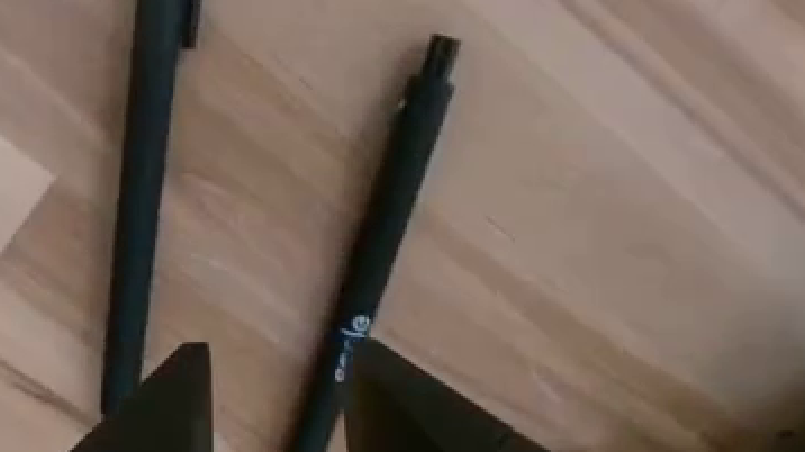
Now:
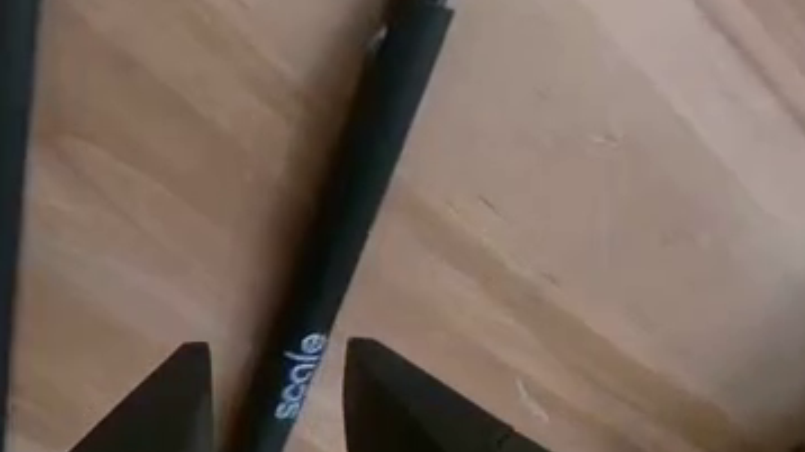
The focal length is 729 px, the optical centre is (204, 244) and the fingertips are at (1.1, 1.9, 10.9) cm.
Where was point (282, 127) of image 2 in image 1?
[340, 169]
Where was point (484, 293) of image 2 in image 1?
[497, 294]
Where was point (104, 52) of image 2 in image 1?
[214, 119]
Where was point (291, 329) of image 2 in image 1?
[344, 312]
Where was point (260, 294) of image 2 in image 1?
[323, 286]
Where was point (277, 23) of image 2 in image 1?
[335, 99]
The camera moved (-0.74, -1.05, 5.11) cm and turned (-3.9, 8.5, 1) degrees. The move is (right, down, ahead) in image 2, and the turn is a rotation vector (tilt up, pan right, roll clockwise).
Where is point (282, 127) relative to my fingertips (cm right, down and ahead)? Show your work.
Match in image 1: (340, 169)
Lens distortion: small
With the camera's turn undone = (340, 169) rotated by (3.9, -8.5, -1) degrees = (229, 119)
Shift in x = 229 - 282 = -53 px
Pixels from centre = 229 - 204 = 25 px
Depth = (focal length · move right - pixels from centre · move ahead) / shift = (729 · (-0.74) - 25 · 5.11) / (-53) = (-539.46 - 127.75) / (-53) = -667.21 / (-53) = 12.6 cm
Right of the camera = (x - centre x) · depth / focal length = (282 - 204) · 12.6 / 729 = 1.3 cm
Down from the camera = (y - centre y) · depth / focal length = (127 - 244) · 12.6 / 729 = -2.0 cm
From the fingertips = (right, down, depth) - fingertips = (1.3, -2.0, 12.6) - (1.1, 1.9, 10.9) = (0.2, -3.9, 1.7) cm
Between the fingers? no
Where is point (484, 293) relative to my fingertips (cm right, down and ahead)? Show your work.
Match in image 1: (497, 294)
Lens distortion: small
With the camera's turn undone = (497, 294) rotated by (3.9, -8.5, -1) degrees = (377, 239)
Shift in x = 377 - 484 = -107 px
Pixels from centre = 377 - 204 = 173 px
Depth = (focal length · move right - pixels from centre · move ahead) / shift = (729 · (-0.74) - 173 · 5.11) / (-107) = (-539.46 - 884.03) / (-107) = -1423.49 / (-107) = 13.3 cm
Right of the camera = (x - centre x) · depth / focal length = (484 - 204) · 13.3 / 729 = 5.1 cm
Down from the camera = (y - centre y) · depth / focal length = (293 - 244) · 13.3 / 729 = 0.9 cm
From the fingertips = (right, down, depth) - fingertips = (5.1, 0.9, 13.3) - (1.1, 1.9, 10.9) = (4.0, -1.0, 2.4) cm
Between the fingers? no
